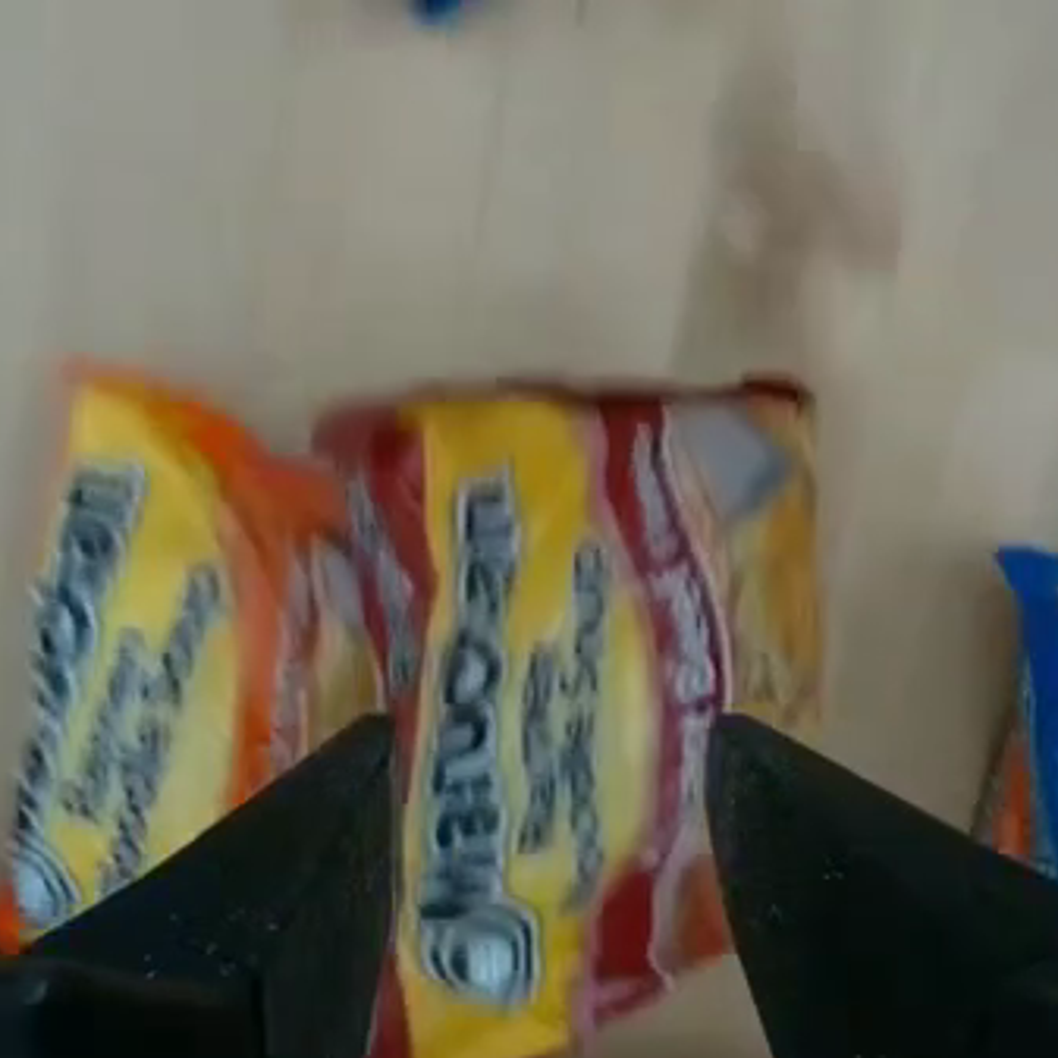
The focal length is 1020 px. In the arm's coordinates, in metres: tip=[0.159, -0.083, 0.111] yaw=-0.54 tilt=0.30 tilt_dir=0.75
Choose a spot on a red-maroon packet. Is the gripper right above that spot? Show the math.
Red-maroon packet: at (538, 582)
Going straight down, the gripper lands at: (479, 658)
Error right in the image ≈ 0.011 m
Error up in the image ≈ 0.013 m
Image right, in the arm's axes = (cos(yaw), sin(yaw)) = (cos(-0.54), sin(-0.54)) = (0.858, -0.514)
Image up, in the arm's axes = (-sin(yaw), cos(yaw)) = (0.514, 0.858)
Move = error right × image right + error up × image up = 0.011 × (0.858, -0.514) + 0.013 × (0.514, 0.858) = (0.016, 0.005) m
Goal = tip + move = (0.159, -0.083) + (0.016, 0.005) = (0.175, -0.078) m
Length of the move = √(0.016² + 0.005²) = 0.017 m
Lined up (within 0.02 m)? 0.017 < 0.02, so yes
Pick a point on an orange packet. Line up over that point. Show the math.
Orange packet: at (149, 707)
Going straight down, the gripper lands at: (479, 658)
Error right in the image ≈ -0.062 m
Error up in the image ≈ -0.011 m
Image right, in the arm's axes = (cos(yaw), sin(yaw)) = (cos(-0.54), sin(-0.54)) = (0.858, -0.514)
Image up, in the arm's axes = (-sin(yaw), cos(yaw)) = (0.514, 0.858)
Move = error right × image right + error up × image up = -0.062 × (0.858, -0.514) + (-0.011) × (0.514, 0.858) = (-0.059, 0.022) m
Goal = tip + move = (0.159, -0.083) + (-0.059, 0.022) = (0.100, -0.061) m
Length of the move = √((-0.059)² + 0.022²) = 0.063 m
Already lined up (within 0.02 m)? 0.063 ≥ 0.02, so no
